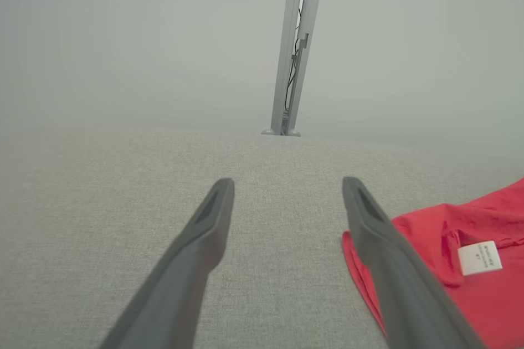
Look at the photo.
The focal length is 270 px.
Seen from the camera, the care label seen at (x=478, y=254) lies at a depth of 26 cm.
The true width of the care label seen at (x=478, y=254) is 3 cm.
The actual length of the care label seen at (x=478, y=254) is close to 4 cm.
